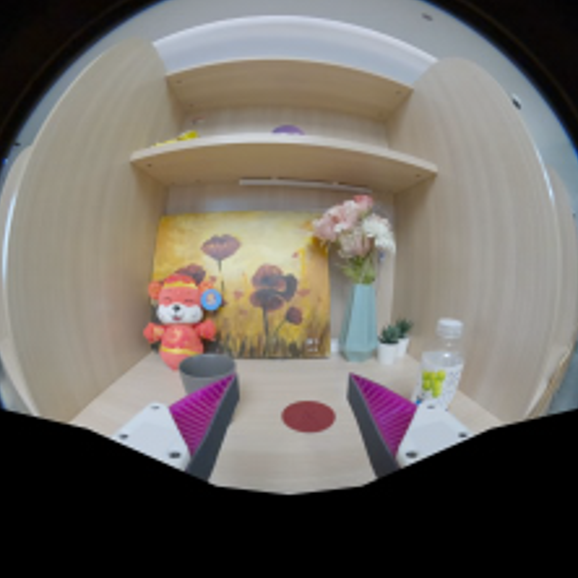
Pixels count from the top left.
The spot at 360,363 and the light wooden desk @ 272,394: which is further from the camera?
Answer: The spot at 360,363, by depth.
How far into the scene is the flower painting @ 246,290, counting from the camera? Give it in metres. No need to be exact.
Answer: The camera is 0.58 metres from the flower painting @ 246,290.
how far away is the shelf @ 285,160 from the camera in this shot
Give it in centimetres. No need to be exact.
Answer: Estimated at 48 centimetres.
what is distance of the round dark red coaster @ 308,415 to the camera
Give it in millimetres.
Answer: 338 millimetres or so.
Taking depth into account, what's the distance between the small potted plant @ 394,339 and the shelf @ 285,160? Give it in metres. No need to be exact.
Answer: Roughly 0.52 metres in a straight line.
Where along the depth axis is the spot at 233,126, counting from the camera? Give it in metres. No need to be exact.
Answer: The depth is 0.60 metres.
